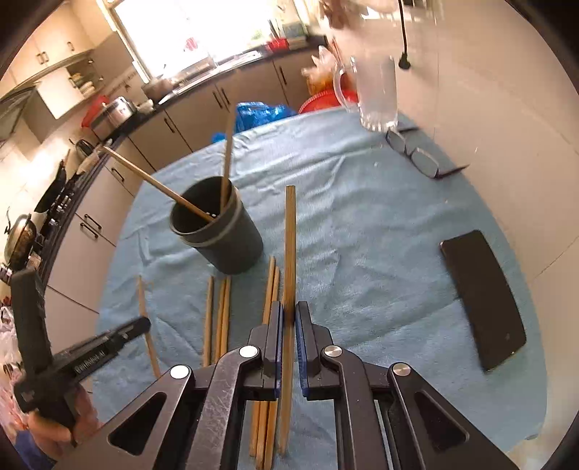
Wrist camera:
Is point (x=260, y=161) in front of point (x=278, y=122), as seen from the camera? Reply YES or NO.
YES

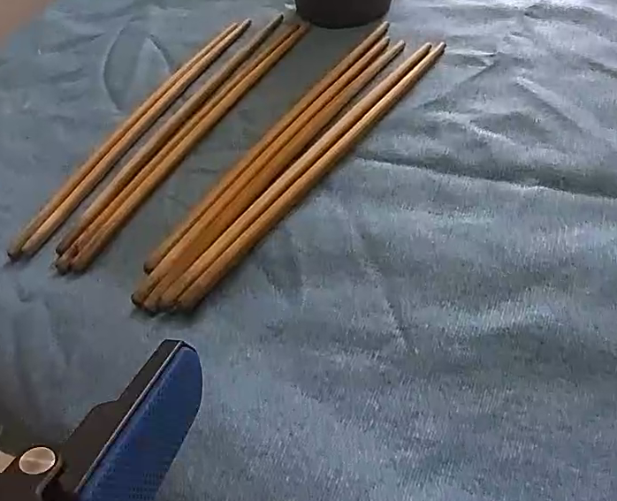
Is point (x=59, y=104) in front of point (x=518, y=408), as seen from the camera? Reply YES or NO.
NO

